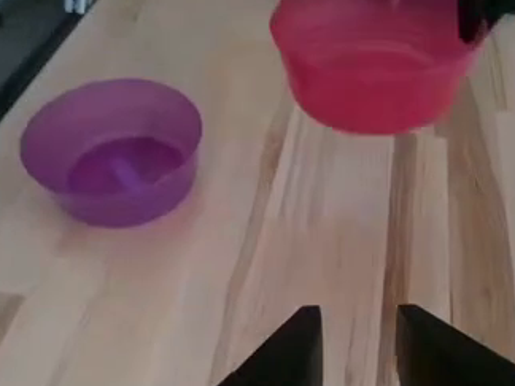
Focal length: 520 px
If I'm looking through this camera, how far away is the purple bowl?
around 16.0 inches

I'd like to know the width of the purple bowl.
around 4.6 inches

